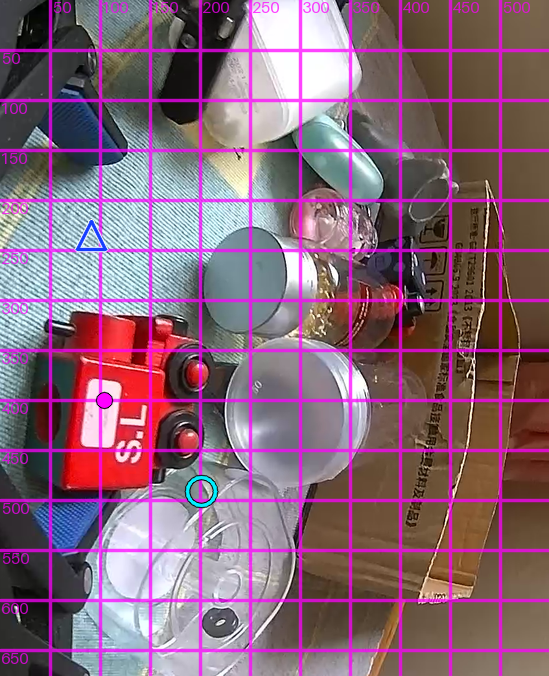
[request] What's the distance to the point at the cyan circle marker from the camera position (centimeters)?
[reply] 19.1cm.
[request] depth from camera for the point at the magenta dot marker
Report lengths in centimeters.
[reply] 12.1cm.
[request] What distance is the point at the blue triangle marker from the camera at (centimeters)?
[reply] 14.6cm.
